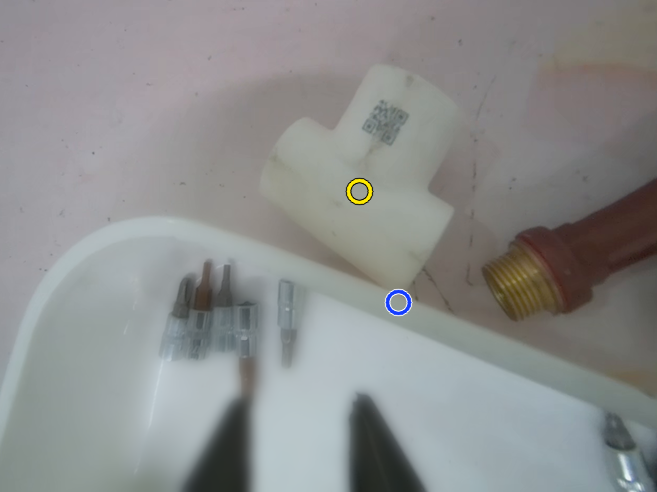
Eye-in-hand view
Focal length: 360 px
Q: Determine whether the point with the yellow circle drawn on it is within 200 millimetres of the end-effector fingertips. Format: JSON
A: {"value": true}
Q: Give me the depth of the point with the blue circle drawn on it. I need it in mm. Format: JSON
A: {"value_mm": 80}
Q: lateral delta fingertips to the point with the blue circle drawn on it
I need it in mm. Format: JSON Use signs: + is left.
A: {"left_mm": -22}
